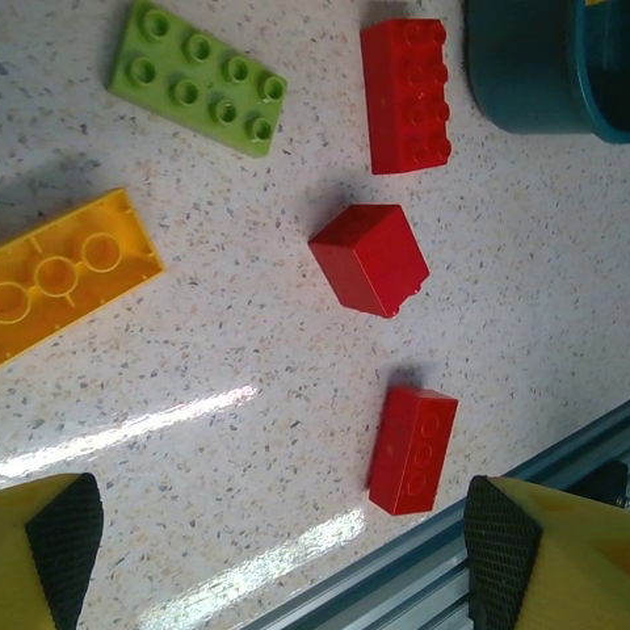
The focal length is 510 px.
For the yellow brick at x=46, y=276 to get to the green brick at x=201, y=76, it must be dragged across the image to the right.
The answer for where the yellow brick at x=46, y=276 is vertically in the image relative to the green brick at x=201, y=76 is down.
